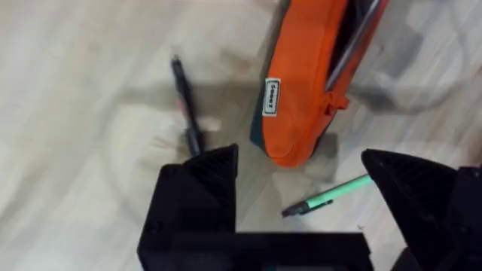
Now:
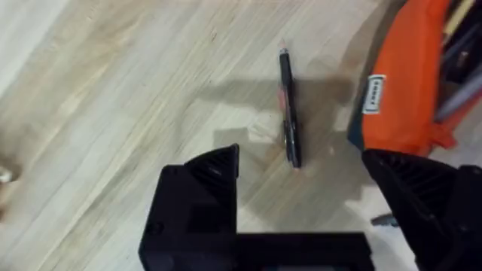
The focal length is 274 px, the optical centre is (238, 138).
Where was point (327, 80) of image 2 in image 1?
[223, 83]
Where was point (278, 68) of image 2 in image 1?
[171, 75]
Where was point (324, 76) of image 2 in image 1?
[219, 80]
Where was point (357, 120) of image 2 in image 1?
[257, 121]
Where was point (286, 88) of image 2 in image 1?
[183, 95]
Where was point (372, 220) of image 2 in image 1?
[283, 212]
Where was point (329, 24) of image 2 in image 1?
[217, 28]
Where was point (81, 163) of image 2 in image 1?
out of view
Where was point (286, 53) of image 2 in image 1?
[178, 60]
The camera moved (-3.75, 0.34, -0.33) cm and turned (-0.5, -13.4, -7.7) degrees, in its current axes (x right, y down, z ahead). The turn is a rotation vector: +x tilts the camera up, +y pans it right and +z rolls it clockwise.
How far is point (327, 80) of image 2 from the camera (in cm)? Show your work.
Match in image 1: (223, 83)
Lens distortion: small
Without the rotation = (223, 83) rotated by (0.5, 13.4, 7.7) degrees = (295, 82)
Parallax in x = 295 - 327 = -32 px
Pixels from centre = 295 - 238 = 57 px
Depth = (focal length · move right - pixels from centre · move ahead) / parallax = (274 · (-3.75) - 57 · (-0.33)) / (-32) = (-1027.5 - (-18.81)) / (-32) = -1008.69 / (-32) = 31.5 cm
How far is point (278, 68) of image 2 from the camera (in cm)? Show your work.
Match in image 1: (171, 75)
Lens distortion: small
Without the rotation = (171, 75) rotated by (0.5, 13.4, 7.7) degrees = (245, 70)
Parallax in x = 245 - 278 = -33 px
Pixels from centre = 245 - 238 = 7 px
Depth = (focal length · move right - pixels from centre · move ahead) / parallax = (274 · (-3.75) - 7 · (-0.33)) / (-33) = (-1027.5 - (-2.31)) / (-33) = -1025.19 / (-33) = 31.1 cm
